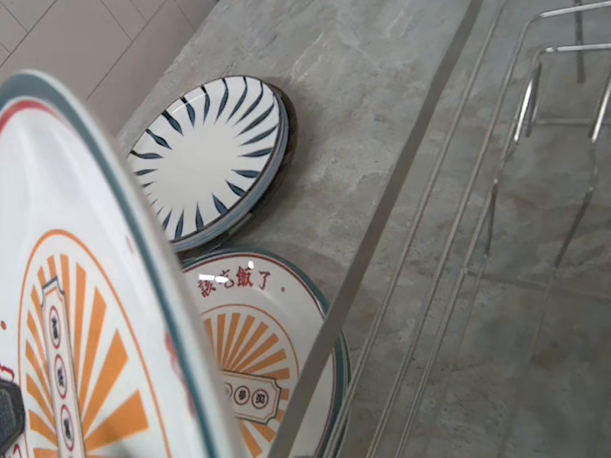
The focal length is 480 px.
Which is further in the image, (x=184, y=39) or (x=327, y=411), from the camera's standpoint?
(x=184, y=39)

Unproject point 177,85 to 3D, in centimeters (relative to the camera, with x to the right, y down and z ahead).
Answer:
(-17.7, -18.5, 63.7)

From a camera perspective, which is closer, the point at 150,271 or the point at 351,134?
the point at 150,271

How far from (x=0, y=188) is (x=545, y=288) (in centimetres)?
30.2

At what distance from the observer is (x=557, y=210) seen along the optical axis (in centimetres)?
35.6

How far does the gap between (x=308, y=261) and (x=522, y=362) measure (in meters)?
0.149

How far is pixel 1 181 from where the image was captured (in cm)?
12.2

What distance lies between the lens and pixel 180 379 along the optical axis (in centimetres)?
6.1

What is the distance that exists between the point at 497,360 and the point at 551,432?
0.039 meters

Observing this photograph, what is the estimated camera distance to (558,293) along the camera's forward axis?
0.328 m

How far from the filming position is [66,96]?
0.259 ft

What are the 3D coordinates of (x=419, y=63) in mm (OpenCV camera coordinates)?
(93, -139, 477)

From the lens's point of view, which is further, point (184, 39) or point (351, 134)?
point (184, 39)

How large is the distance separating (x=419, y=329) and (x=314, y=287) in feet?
0.217

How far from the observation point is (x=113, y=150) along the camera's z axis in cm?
6.9

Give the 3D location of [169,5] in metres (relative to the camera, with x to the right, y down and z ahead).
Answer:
(-0.214, -0.332, 0.720)

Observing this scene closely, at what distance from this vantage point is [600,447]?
284mm

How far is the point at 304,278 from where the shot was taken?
1.143 feet

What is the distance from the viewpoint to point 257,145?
0.456 metres

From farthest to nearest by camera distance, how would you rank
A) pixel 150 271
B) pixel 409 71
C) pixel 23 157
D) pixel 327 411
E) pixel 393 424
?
pixel 409 71
pixel 393 424
pixel 327 411
pixel 23 157
pixel 150 271

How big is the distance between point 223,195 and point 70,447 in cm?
33.0

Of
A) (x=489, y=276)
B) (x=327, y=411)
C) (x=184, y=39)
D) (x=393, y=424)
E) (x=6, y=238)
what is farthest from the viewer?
(x=184, y=39)

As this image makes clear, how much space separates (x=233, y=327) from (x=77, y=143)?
0.987ft
